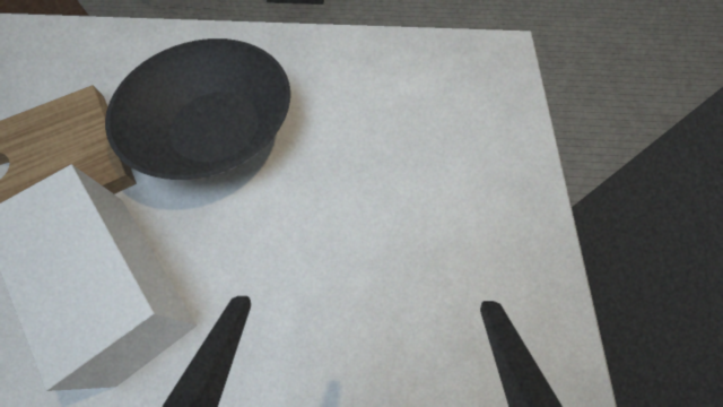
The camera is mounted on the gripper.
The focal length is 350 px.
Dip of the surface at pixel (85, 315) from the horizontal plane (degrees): 0
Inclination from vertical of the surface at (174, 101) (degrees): 52
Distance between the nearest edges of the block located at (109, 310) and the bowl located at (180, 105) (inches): 0.7
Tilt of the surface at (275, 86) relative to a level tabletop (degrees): 46
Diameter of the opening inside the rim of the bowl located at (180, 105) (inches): 4.5
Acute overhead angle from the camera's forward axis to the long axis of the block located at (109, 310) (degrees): 39
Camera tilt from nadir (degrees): 26
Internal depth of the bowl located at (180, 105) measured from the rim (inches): 1.0
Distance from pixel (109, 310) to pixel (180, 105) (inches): 6.3
